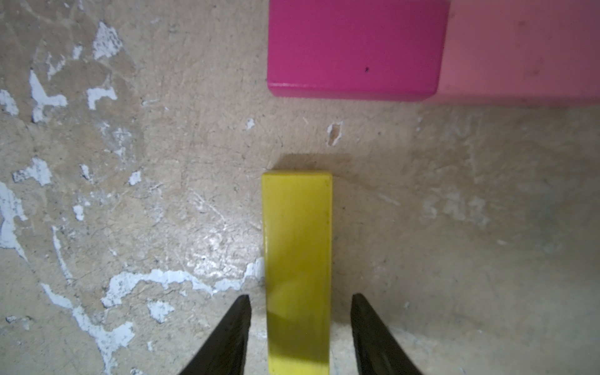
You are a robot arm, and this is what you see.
[request] Compute the distance along the gripper's forward axis from the finger tips to the magenta block @ 354,48. Report lengths in cm. No need to be exact. Number only.
[reply] 2
[request] how far to strafe and how far to raise or lower to aim at the magenta block @ 354,48
Report lengths in cm. No need to be exact. Number only. Positive means right and down.
[reply] 2, -10
[request] In the camera's picture, would you move the gripper up or down to point at the pink block @ 519,48?
[reply] up
[request] How far must I push the gripper forward so the fingertips line up with the pink block @ 519,48, in cm? No need to be exact. Number only.
[reply] 2
[request] How much lateral travel brings the tool tip in line with the pink block @ 519,48, in cm? No need to be exact. Number only. Positive means right.
[reply] 7
